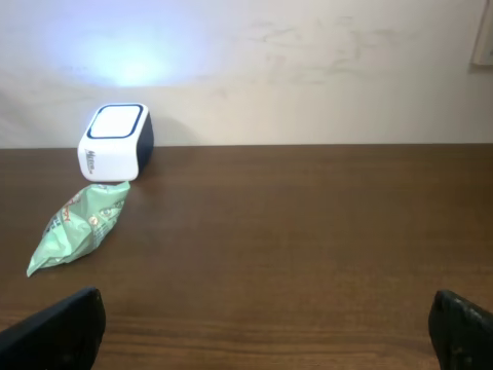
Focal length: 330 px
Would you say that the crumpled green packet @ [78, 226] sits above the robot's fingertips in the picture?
Yes.
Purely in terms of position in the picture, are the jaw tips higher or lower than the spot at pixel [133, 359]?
Higher.
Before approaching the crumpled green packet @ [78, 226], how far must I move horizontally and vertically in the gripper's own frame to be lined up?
19.9 centimetres to the left; 11.6 centimetres down.
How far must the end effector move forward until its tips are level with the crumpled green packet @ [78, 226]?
22.7 centimetres.
